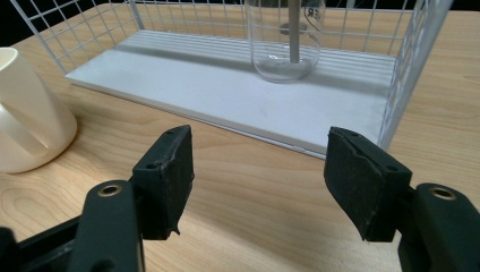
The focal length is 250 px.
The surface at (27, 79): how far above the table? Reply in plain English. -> The surface at (27, 79) is 7.3 centimetres above the table.
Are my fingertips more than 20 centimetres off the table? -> no
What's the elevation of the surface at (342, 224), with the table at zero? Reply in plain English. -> Relative to the table, the height of the surface at (342, 224) is 0.0 centimetres.
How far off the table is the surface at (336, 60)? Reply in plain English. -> Relative to the table, the height of the surface at (336, 60) is 1.6 centimetres.
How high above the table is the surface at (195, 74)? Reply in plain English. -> Relative to the table, the height of the surface at (195, 74) is 1.7 centimetres.
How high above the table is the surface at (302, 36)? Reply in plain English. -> Relative to the table, the height of the surface at (302, 36) is 6.5 centimetres.
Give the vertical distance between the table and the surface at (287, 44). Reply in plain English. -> Relative to the table, the height of the surface at (287, 44) is 6.1 centimetres.
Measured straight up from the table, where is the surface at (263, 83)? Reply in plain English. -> The surface at (263, 83) is 1.8 centimetres above the table.
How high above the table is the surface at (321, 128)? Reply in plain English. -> Measured up from the table, the surface at (321, 128) is at 1.7 centimetres.
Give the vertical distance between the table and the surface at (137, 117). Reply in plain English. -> Relative to the table, the height of the surface at (137, 117) is 0.0 centimetres.
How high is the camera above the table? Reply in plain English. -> The lens's height over the table is 16.5 centimetres.
